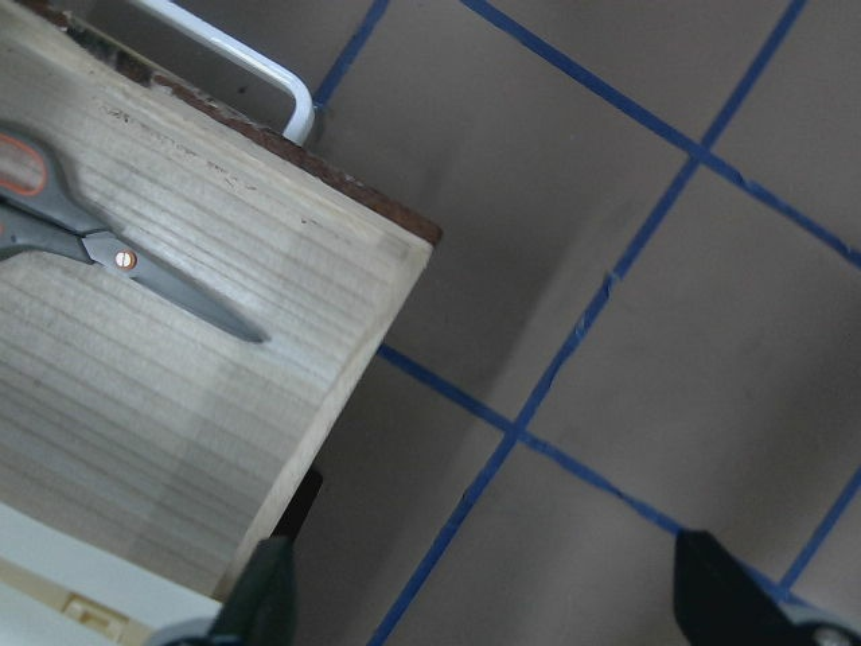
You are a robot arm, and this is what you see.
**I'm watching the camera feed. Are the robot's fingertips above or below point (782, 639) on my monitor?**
above

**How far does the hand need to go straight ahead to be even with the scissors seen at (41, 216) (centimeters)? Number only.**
17.0

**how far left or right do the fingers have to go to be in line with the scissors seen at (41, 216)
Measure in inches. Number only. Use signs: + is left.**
+8.5

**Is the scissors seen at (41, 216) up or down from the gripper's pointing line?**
up

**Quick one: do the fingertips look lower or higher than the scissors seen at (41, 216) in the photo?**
lower

